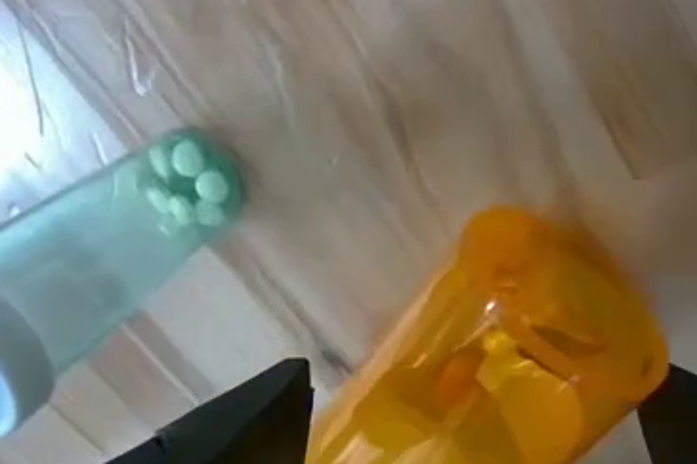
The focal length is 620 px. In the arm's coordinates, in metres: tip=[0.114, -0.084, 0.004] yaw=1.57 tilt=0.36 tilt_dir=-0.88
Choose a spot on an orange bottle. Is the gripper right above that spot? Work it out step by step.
Orange bottle: pixel (478, 413)
Where the gripper would land: (488, 391)
Gap right in the image ≈ -0.001 m
Gap up in the image ≈ 0.000 m
Image right, in the arm's axes = (cos(yaw), sin(yaw)) = (cos(1.57), sin(1.57)) = (0.001, 1.000)
Image up, in the arm's axes = (-sin(yaw), cos(yaw)) = (-1.000, 0.001)
Move = gap right × image right + gap up × image up = -0.001 × (0.001, 1.000) + 0.000 × (-1.000, 0.001) = (0.000, -0.001) m
New position = tip + move = (0.114, -0.084) + (0.000, -0.001) = (0.114, -0.085) m
Distance to move = √(0.000² + (-0.001)²) = 0.001 m
Lined up (within 0.02 m)? 0.001 < 0.02, so yes
